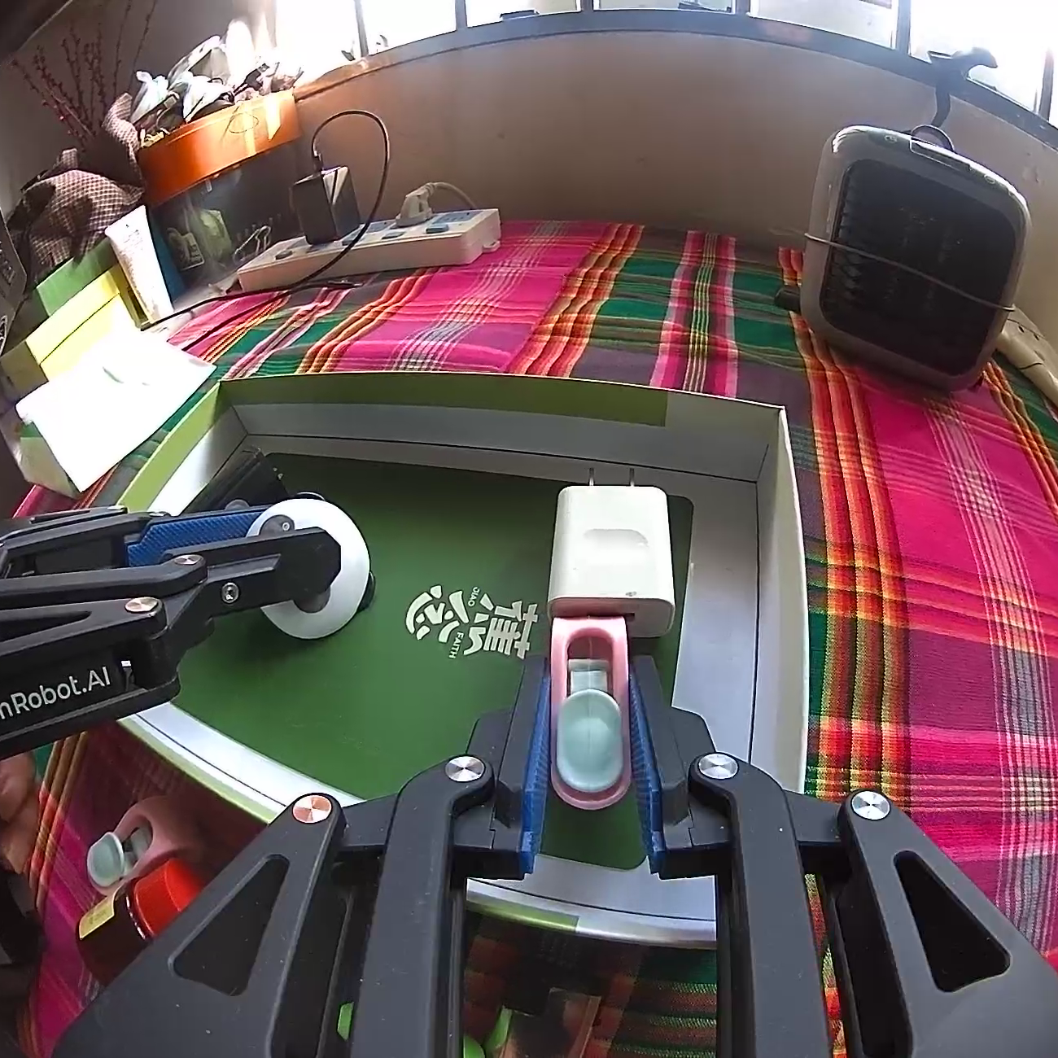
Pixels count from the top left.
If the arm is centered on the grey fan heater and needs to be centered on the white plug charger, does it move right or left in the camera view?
Left

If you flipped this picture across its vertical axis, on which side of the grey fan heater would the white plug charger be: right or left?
Right

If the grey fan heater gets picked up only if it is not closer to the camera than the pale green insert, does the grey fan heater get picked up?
Yes

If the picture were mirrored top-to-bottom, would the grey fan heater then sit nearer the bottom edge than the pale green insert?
Yes

